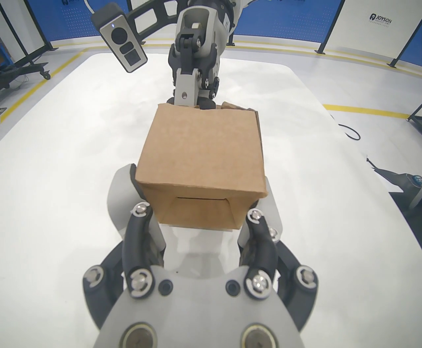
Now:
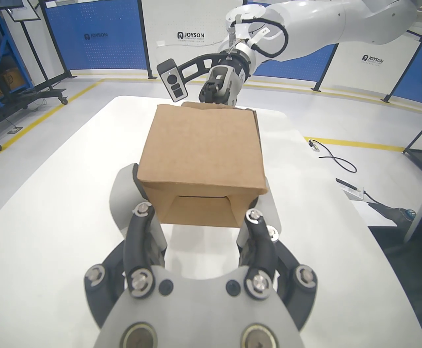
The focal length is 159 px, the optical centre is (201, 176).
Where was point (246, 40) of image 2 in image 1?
out of view
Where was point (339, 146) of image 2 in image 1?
[343, 112]
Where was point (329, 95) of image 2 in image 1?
[334, 58]
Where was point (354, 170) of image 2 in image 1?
[358, 138]
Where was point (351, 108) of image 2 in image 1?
[357, 72]
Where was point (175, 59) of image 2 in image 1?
hidden
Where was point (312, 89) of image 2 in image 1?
[316, 51]
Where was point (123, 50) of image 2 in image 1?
hidden
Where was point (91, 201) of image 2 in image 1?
[58, 170]
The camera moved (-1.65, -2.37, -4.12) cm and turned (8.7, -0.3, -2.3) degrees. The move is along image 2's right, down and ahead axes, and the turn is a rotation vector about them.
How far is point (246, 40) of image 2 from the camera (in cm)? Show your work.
Same point in image 1: out of view, so can't triangulate
Depth: about 24.9 cm
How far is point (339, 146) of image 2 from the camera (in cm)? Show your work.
Same point in image 1: (343, 112)
Lens distortion: too large to triangulate
Depth: about 150.0 cm
